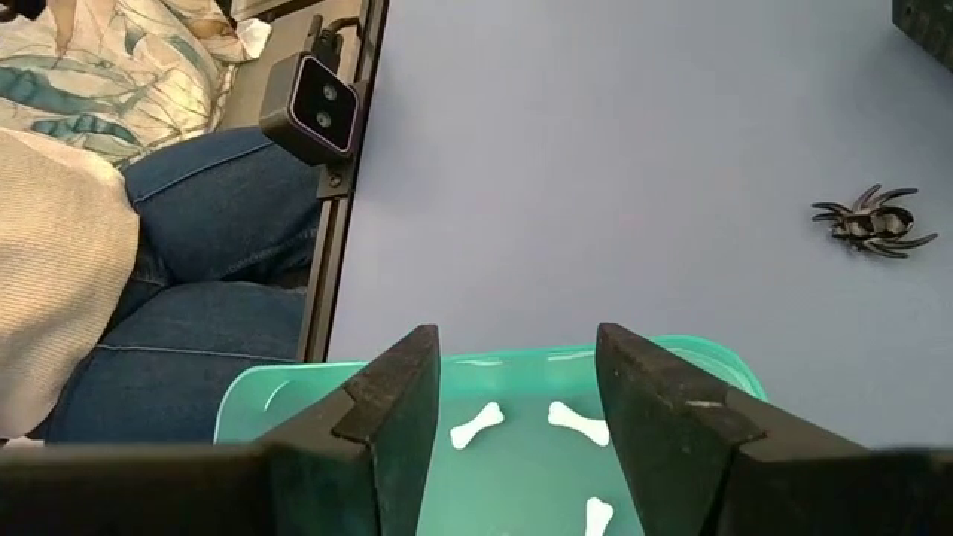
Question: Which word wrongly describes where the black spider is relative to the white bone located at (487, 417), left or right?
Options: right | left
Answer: left

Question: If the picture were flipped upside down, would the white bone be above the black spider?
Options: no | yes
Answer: yes

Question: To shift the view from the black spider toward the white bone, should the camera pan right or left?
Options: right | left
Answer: left

